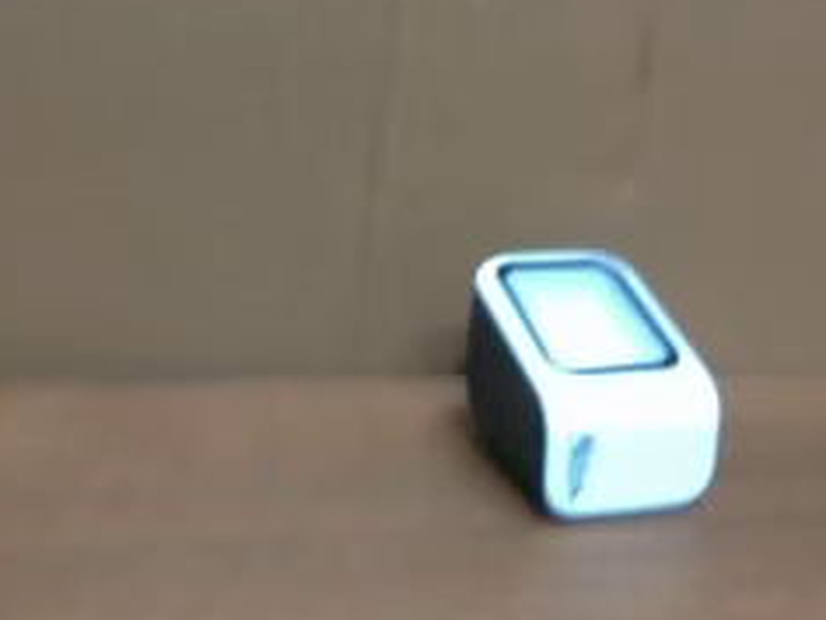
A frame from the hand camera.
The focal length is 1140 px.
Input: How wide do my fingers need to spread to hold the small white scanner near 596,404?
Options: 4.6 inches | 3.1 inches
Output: 4.6 inches
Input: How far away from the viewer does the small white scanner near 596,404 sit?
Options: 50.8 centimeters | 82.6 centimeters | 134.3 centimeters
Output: 50.8 centimeters
